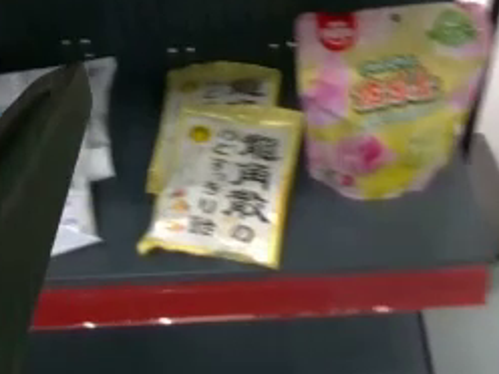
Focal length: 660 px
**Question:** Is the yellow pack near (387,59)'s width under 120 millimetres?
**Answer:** no

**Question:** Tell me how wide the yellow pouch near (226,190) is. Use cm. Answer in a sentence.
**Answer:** For the yellow pouch near (226,190), the width is 12.2 centimetres.

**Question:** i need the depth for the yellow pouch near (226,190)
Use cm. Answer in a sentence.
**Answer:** The yellow pouch near (226,190) sits 66.3 centimetres from the camera.

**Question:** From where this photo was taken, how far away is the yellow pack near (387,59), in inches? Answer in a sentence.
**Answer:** From the lens, the yellow pack near (387,59) is about 23.2 inches away.

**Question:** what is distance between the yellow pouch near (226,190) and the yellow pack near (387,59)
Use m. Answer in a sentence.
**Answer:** The estimated distance from the yellow pack near (387,59) to the yellow pouch near (226,190) is 0.210 metres.

